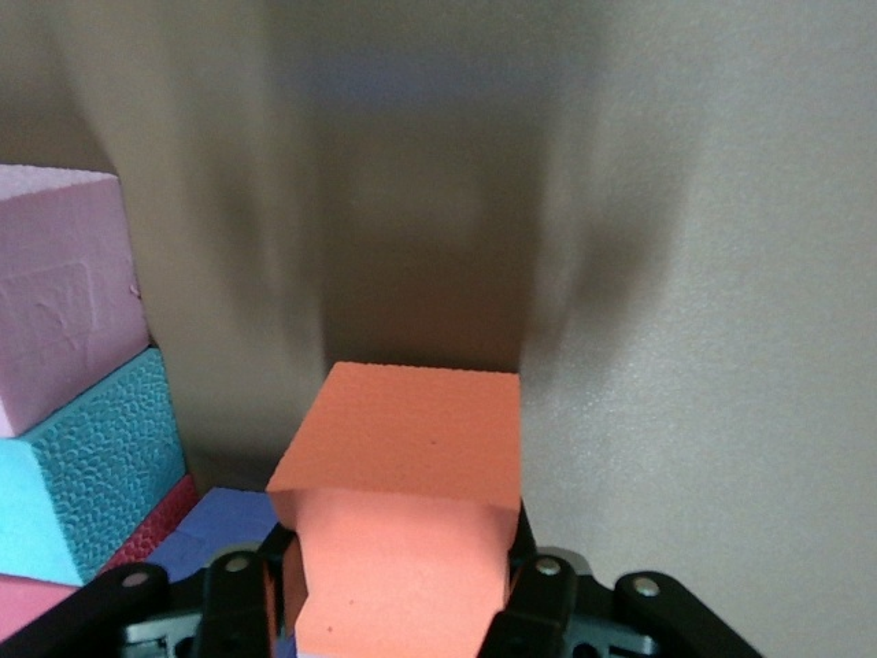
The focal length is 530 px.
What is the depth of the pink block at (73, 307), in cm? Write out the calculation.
Physical span: about 7.0 cm
Endpoints: (73, 172), (73, 398)
Apparent span = 398 - 172 = 226 px
Depth = focal length * physical span / apparent span = 530 * 7.0 / 226 = 16.4 cm
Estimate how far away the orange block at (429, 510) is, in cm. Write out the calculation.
Physical span: about 5.6 cm
Endpoints: (276, 510), (518, 510)
Apparent span = 518 - 276 = 242 px
Depth = focal length * physical span / apparent span = 530 * 5.6 / 242 = 12.3 cm
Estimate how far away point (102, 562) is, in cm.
17.7
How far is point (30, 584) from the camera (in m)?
0.18
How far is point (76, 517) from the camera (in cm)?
16.4
